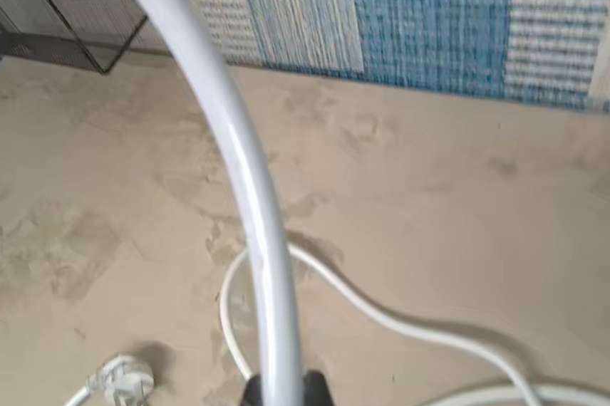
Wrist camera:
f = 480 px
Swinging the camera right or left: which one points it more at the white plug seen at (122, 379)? left
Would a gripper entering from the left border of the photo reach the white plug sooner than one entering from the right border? yes
